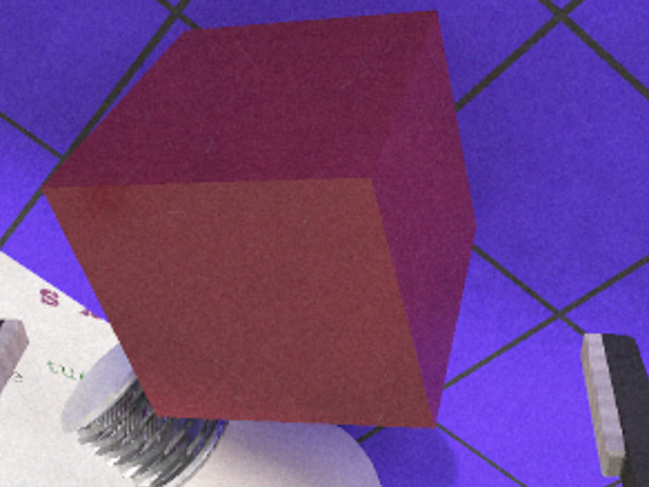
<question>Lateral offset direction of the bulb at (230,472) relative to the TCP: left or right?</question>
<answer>left</answer>
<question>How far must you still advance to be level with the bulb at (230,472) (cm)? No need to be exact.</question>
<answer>3 cm</answer>
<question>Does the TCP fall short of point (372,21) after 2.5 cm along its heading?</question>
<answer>yes</answer>
